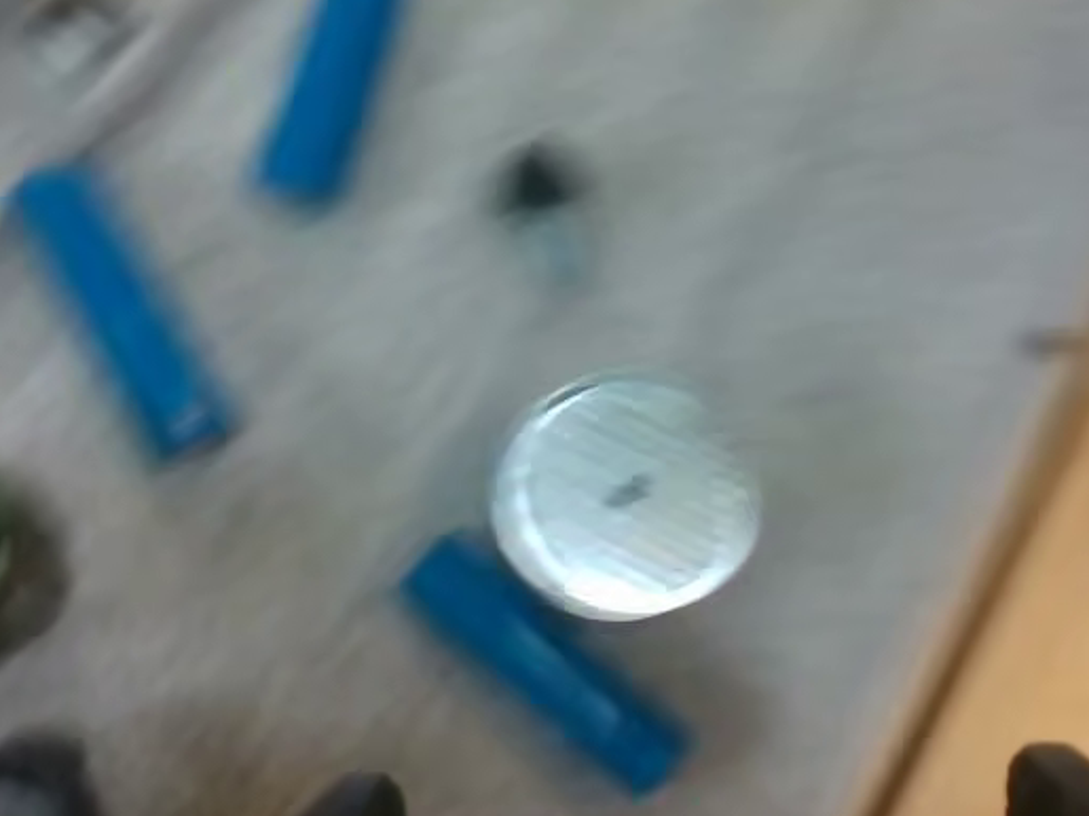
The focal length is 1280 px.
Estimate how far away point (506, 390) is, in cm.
27.0
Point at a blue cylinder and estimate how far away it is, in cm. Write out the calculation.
Position in the image: (478, 607)
Opposite edges: (424, 558), (669, 776)
Apparent size = sqrt((669 - 424)**2 + (776 - 558)**2) = 328 px
Physical size ~ 6.4 cm
Depth = focal length * physical size / apparent size = 1280 * 6.4 / 328 = 25.0 cm
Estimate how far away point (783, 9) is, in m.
0.297
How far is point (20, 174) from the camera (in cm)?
26.3
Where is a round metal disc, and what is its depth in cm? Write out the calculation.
Position in the image: (624, 506)
Opposite edges: (516, 568), (722, 435)
Apparent size = sqrt((722 - 516)**2 + (568 - 435)**2) = 245 px
Physical size ~ 4.7 cm
Depth = focal length * physical size / apparent size = 1280 * 4.7 / 245 = 24.6 cm
